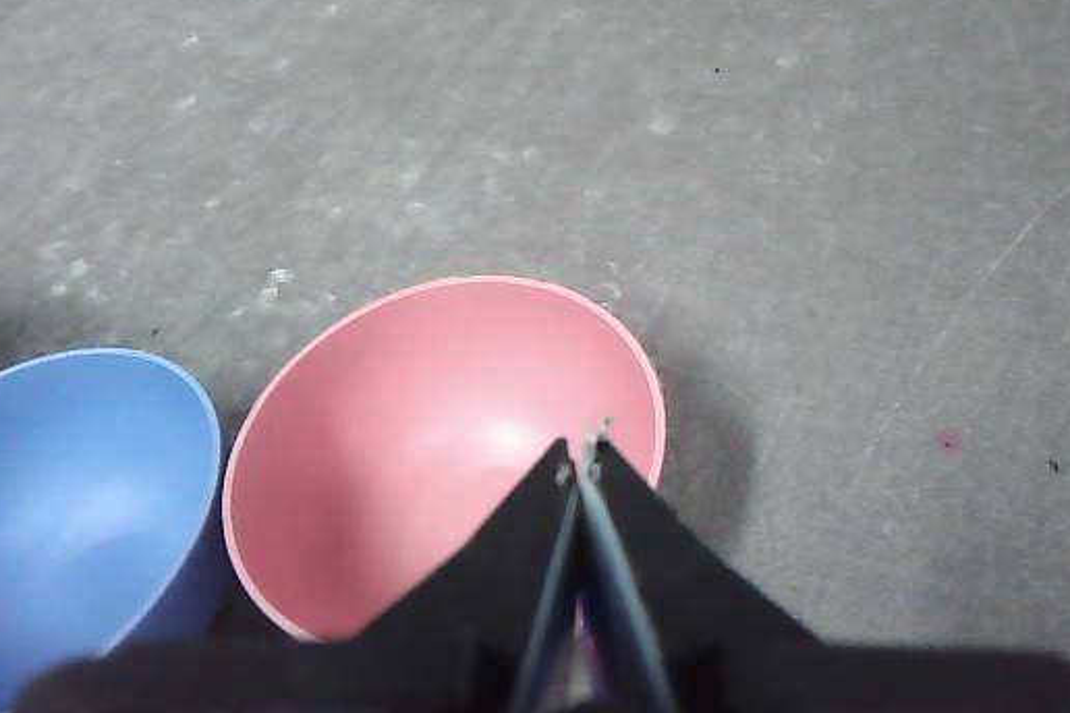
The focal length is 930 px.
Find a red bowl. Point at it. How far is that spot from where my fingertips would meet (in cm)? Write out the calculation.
Where the fingertips would meet: pixel (579, 461), depth ≈ 13.4 cm
Red bowl: pixel (401, 428), depth ≈ 38.0 cm
Ahead = object depth − fingertip depth = 38.0 − 13.4 = 24.6 cm
Right of the fingertips ≈ -7.3 cm
Down from the fingertips ≈ 3.4 cm
Straight-line distance = √(ahead² + right² + down²) = √(24.6² + (-7.3)² + 3.4²) = 25.9 cm
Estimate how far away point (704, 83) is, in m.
0.542
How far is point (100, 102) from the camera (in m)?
0.627
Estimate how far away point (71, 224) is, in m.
0.542
